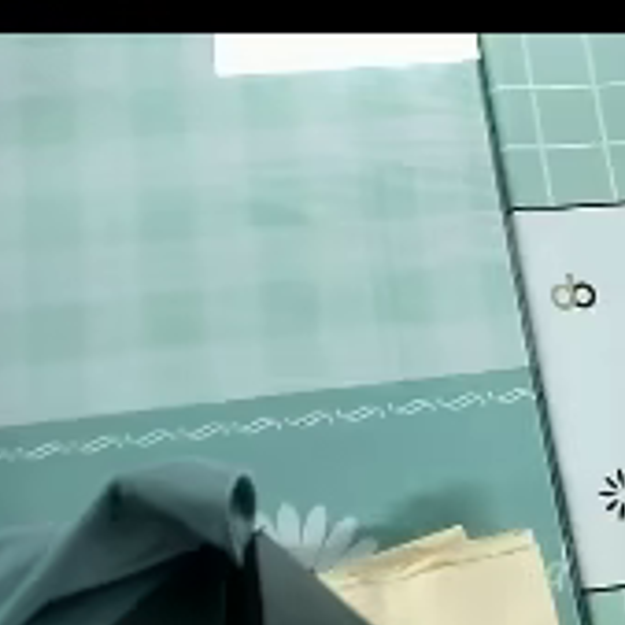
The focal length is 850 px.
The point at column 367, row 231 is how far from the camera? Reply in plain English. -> 62.5 centimeters.
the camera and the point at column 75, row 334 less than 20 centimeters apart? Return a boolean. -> false
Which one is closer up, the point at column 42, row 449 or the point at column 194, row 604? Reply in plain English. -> The point at column 194, row 604, it seems.
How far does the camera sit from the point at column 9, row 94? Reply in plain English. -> Close to 62.6 centimeters.
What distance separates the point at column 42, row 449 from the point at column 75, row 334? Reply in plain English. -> Straight line: 8.3 centimeters.
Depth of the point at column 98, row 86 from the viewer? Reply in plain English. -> Close to 63.8 centimeters.
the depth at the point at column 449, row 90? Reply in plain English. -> The point at column 449, row 90 sits about 67.6 centimeters away.
